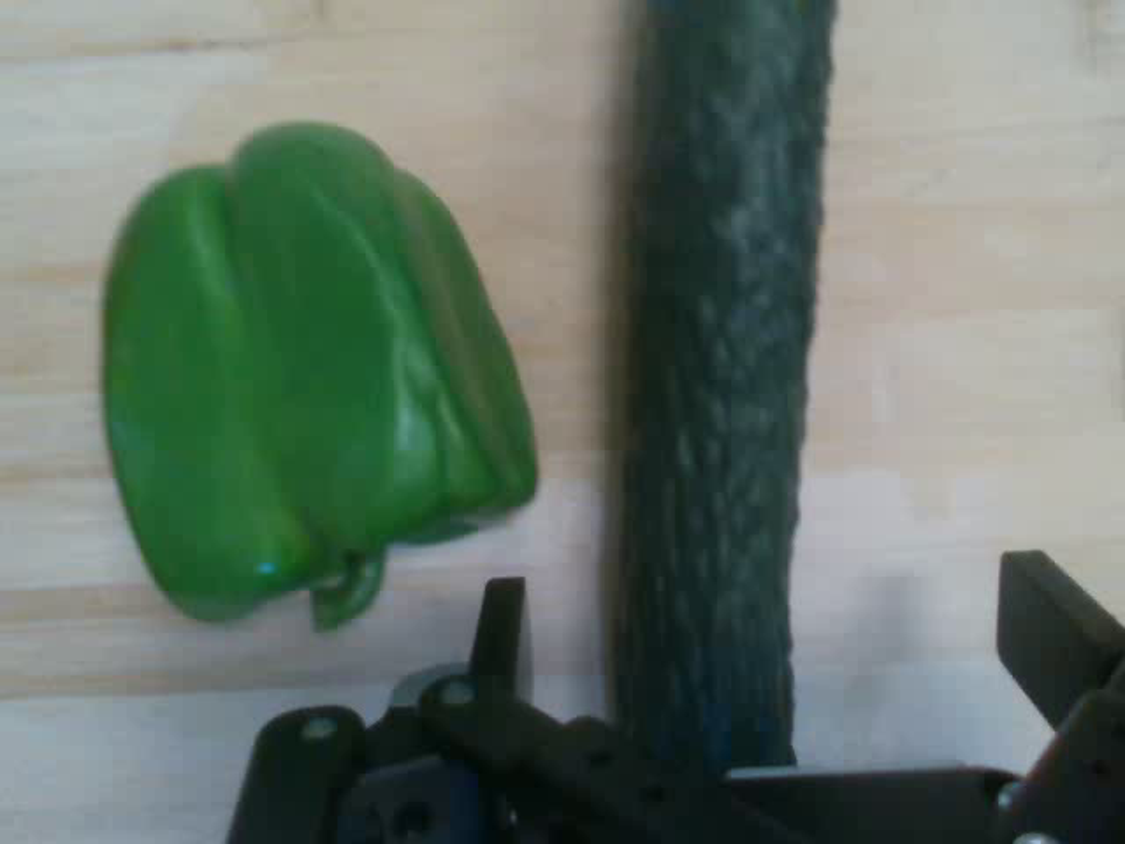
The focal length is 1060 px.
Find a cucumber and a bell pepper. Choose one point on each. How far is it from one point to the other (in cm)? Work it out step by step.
Cucumber: pixel (723, 350), depth: about 19.8 cm
Bell pepper: pixel (301, 370), depth: about 18.9 cm
Offset in the image plane: about 7.6 cm
Depth offset = 19.8 - 18.9 = 0.9 cm
Distance = sqrt(offset in the image plane^2 + depth offset^2) = sqrt(7.6^2 + 0.9^2) = 7.7 cm
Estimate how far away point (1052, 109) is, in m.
0.235
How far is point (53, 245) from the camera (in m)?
0.244
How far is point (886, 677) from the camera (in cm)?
23.0
